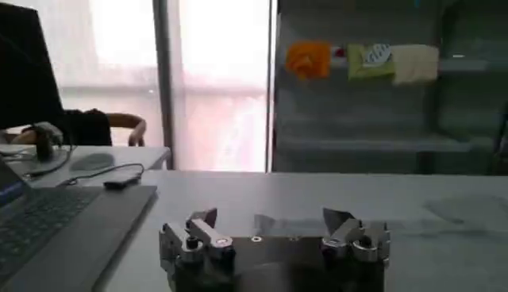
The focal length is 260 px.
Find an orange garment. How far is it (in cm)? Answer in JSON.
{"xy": [309, 55], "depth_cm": 108.2}
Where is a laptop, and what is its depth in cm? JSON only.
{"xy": [67, 225], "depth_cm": 40.2}
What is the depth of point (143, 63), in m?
1.728
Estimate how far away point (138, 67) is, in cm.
173.8
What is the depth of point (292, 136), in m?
1.259
